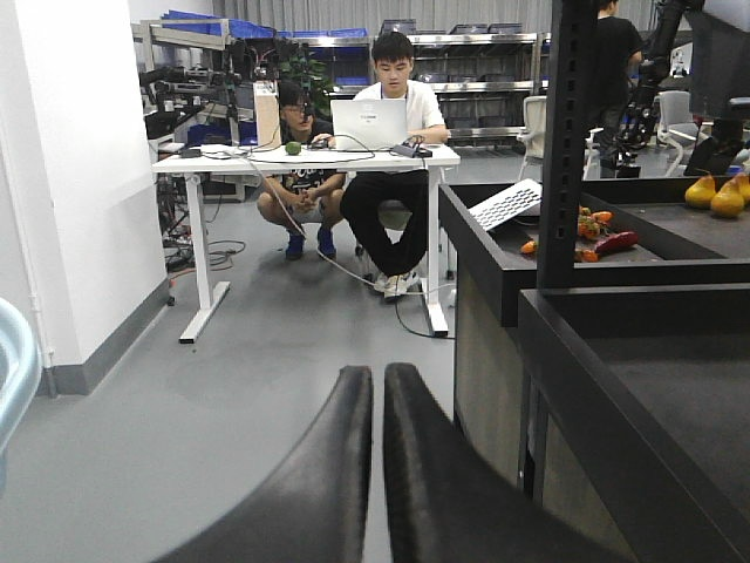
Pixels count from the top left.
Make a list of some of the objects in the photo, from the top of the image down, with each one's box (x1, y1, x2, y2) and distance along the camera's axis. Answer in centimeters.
white laptop: [330, 99, 409, 151]; 243.7 cm
green avocado: [285, 141, 301, 156]; 243.2 cm
white desk: [152, 145, 461, 344]; 226.0 cm
yellow pear: [684, 174, 716, 209]; 153.5 cm
white keyboard: [469, 178, 541, 231]; 142.4 cm
yellow pear: [710, 181, 745, 218]; 144.4 cm
orange vegetable: [592, 211, 613, 224]; 136.5 cm
red chili pepper: [593, 231, 639, 255]; 123.3 cm

